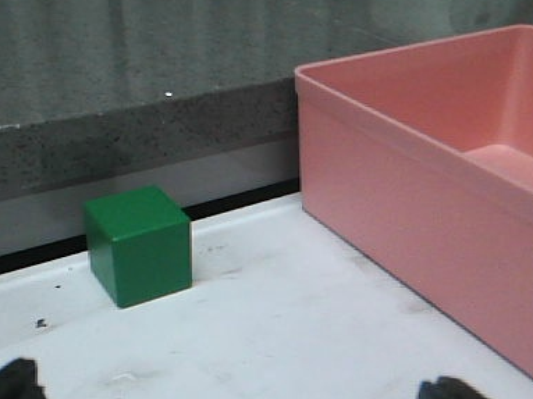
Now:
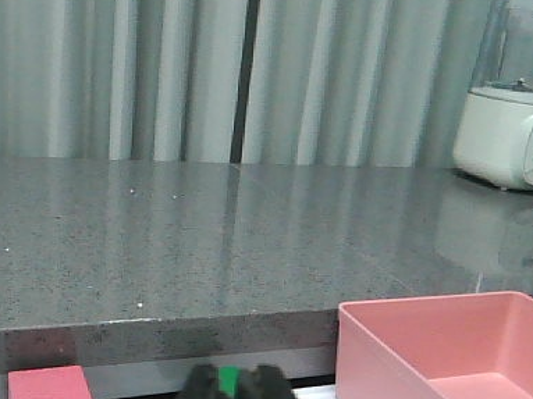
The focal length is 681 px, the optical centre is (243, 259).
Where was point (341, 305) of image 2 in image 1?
[298, 70]
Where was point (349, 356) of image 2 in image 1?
[321, 145]
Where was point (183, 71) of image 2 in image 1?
out of view
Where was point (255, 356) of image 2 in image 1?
[182, 169]
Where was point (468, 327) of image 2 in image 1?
[467, 83]
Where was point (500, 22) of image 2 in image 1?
out of view
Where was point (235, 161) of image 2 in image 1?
out of view
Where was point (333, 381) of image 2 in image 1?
[297, 188]
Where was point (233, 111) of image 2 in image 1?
out of view
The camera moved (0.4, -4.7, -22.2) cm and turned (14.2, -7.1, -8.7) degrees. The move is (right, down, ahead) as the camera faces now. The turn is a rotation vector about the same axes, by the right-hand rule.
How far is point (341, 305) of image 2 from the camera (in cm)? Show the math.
Match in image 1: (298, 70)
Lens distortion: small
Corrected for the turn = (298, 70) rotated by (-14.2, 7.1, 8.7) degrees = (396, 258)
Shift in x = 396 - 341 = 55 px
Pixels from centre = 396 - 243 = 153 px
Depth = (focal length · move right - pixels from centre · move ahead) / shift = (681 · 0.4 - 153 · (-22.2)) / 55 = (272.4 - (-3396.6)) / 55 = 3669 / 55 = 66.7 cm
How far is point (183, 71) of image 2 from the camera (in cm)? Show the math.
Match in image 1: out of view, so can't triangulate
Depth ≈ 118.5 cm
